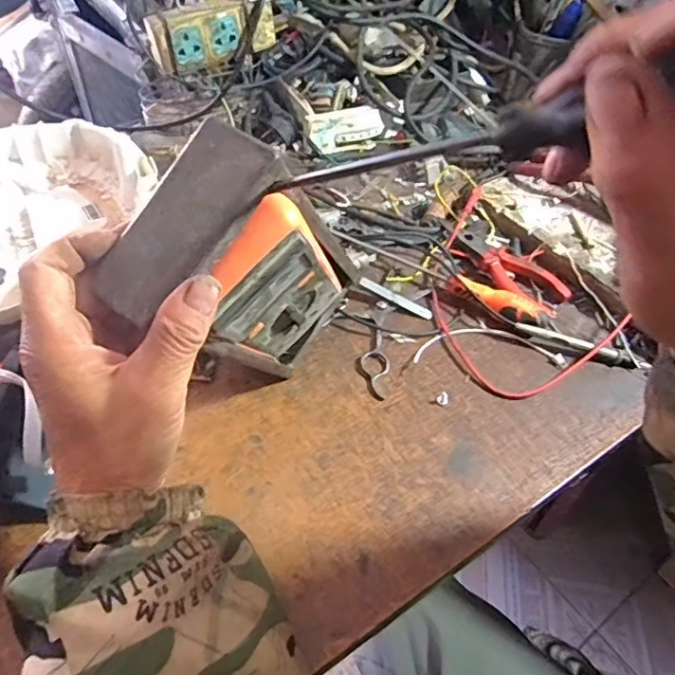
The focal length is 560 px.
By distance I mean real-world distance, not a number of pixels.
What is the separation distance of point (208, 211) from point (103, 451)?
122mm

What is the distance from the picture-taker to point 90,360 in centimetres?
26.4

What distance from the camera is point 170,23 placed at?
0.579 m

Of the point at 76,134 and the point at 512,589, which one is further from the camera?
the point at 512,589

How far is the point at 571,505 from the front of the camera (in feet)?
4.088

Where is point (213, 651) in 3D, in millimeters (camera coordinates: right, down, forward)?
(-54, 138, 248)

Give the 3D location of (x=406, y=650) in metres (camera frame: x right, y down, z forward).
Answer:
(0.081, 0.370, 0.667)

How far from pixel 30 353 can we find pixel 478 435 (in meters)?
0.320

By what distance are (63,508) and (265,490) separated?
0.163m

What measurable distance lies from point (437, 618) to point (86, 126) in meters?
0.661

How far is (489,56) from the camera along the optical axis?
29.31 inches

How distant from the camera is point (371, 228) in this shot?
1.892 ft

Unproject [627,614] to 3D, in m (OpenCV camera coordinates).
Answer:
(0.588, 0.563, 1.147)

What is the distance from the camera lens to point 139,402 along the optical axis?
25.7 cm

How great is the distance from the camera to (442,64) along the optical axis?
736mm

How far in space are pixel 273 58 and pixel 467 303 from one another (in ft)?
1.414

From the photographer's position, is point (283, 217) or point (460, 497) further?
point (460, 497)

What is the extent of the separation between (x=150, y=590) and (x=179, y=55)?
551 mm

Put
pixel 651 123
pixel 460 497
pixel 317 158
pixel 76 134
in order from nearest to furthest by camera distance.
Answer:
pixel 651 123, pixel 460 497, pixel 76 134, pixel 317 158

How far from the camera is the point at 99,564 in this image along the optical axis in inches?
9.52

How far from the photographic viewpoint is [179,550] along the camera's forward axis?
25.4 centimetres

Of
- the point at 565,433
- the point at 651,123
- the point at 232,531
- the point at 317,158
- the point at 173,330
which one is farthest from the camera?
the point at 317,158
